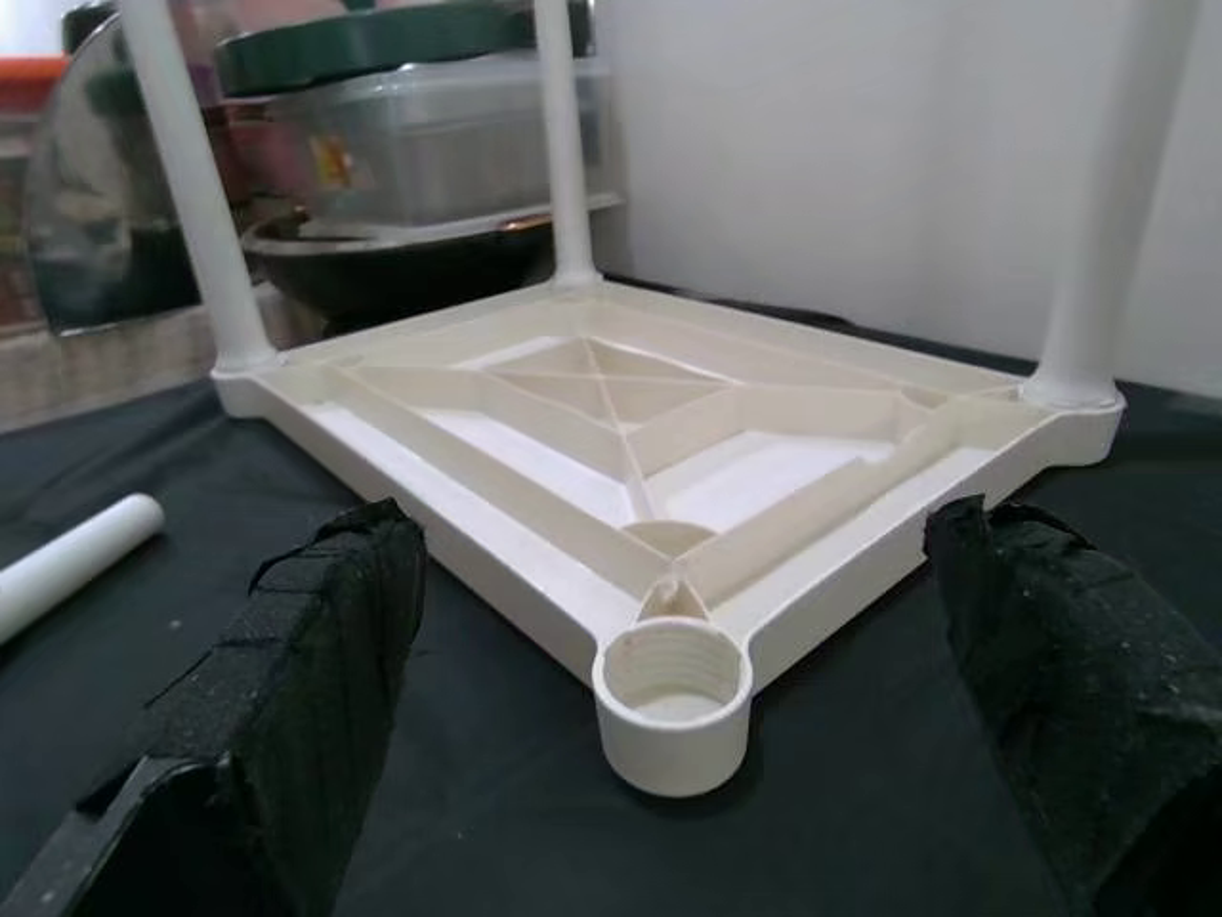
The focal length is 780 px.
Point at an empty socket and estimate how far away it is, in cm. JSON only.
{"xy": [667, 700], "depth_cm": 28.9}
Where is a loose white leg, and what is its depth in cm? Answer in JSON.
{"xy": [77, 566], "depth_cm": 40.8}
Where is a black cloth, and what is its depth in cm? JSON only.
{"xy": [860, 801], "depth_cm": 26.9}
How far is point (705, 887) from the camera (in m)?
0.245
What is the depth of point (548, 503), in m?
0.390
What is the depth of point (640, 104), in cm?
86.6
